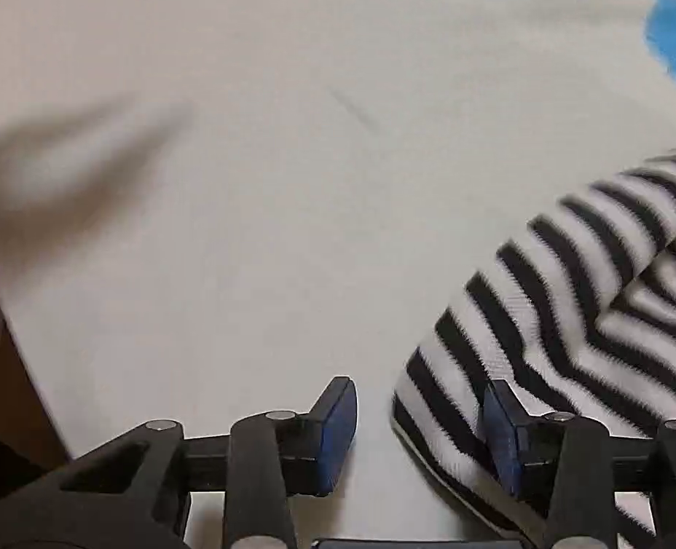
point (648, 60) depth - 0.33 meters.
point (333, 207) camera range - 0.25 meters.
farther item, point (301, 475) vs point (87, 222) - Point (87, 222).
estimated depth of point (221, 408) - 0.20 meters.
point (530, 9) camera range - 0.37 meters.
